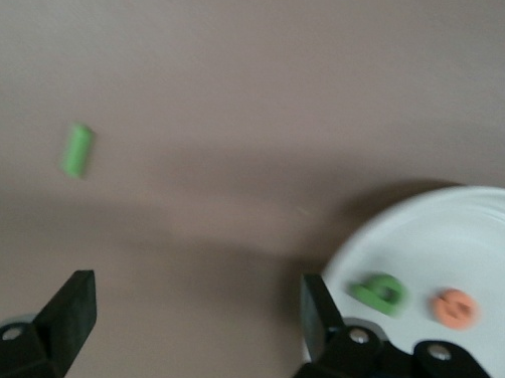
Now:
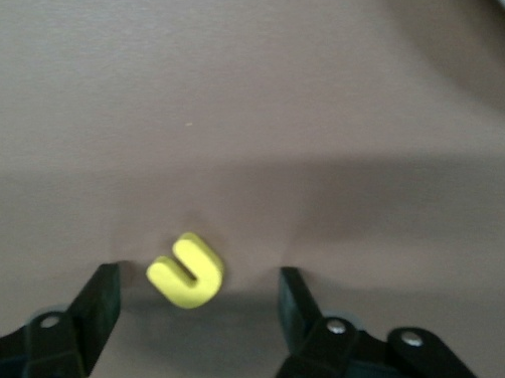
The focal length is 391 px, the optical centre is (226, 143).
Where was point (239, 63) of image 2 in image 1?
[202, 369]
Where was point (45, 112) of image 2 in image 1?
[90, 368]
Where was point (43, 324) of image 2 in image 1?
on the gripper
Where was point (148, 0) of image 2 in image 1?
[161, 329]
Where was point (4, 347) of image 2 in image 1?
on the gripper
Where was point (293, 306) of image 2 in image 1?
on the gripper
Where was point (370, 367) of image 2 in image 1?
on the gripper
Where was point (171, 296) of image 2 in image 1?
out of view
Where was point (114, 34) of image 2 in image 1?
[139, 340]
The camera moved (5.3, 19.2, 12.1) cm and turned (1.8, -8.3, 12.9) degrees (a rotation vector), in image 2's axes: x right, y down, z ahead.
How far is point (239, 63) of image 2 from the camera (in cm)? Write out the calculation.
In image 1: (202, 369)
Lens distortion: small
With the camera's turn undone = (202, 369) rotated by (-1.8, 8.3, -12.9) degrees = (313, 381)
Shift in y = 381 - 63 = 318 px
Pixels from centre = 381 - 143 = 238 px
Depth = (focal length * move down - pixels from centre * move ahead) / shift = (391 * 19.2 - 238 * 12.1) / 318 = (7507.2 - 2879.8) / 318 = 4627.4 / 318 = 14.6 cm
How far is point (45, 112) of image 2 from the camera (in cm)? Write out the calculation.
In image 1: (90, 368)
Lens distortion: small
With the camera's turn undone = (90, 368) rotated by (-1.8, 8.3, -12.9) degrees = (202, 396)
Shift in y = 396 - 112 = 284 px
Pixels from centre = 396 - 143 = 253 px
Depth = (focal length * move down - pixels from centre * move ahead) / shift = (391 * 19.2 - 253 * 12.1) / 284 = (7507.2 - 3061.3) / 284 = 4445.9 / 284 = 15.7 cm
